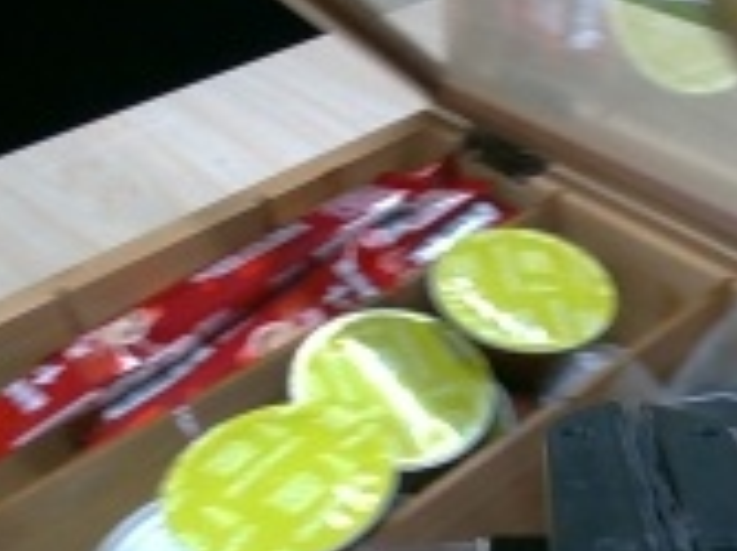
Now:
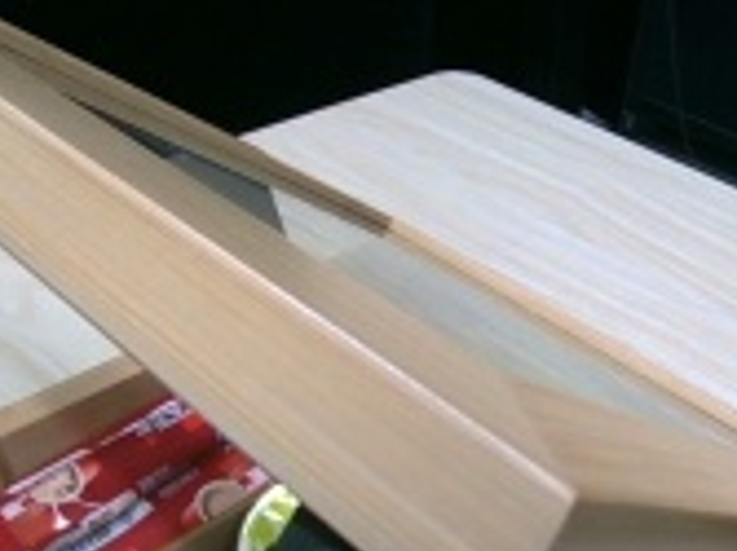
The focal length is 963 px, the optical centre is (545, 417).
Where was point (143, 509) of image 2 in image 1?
[204, 352]
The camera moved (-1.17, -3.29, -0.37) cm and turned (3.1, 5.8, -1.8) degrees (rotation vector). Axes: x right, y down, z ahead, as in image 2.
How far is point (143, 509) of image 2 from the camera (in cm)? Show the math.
Match in image 1: (204, 352)
Lens distortion: small
Corrected for the turn = (204, 352) rotated by (-3.1, -5.8, 1.8) degrees = (92, 390)
Parallax in y = 390 - 509 = -119 px
Pixels from centre = 390 - 417 = -27 px
Depth = (focal length * move down - pixels from centre * move ahead) / parallax = (963 * (-3.29) - (-27) * (-0.37)) / (-119) = (-3168.27 - 9.99) / (-119) = -3178.26 / (-119) = 26.7 cm
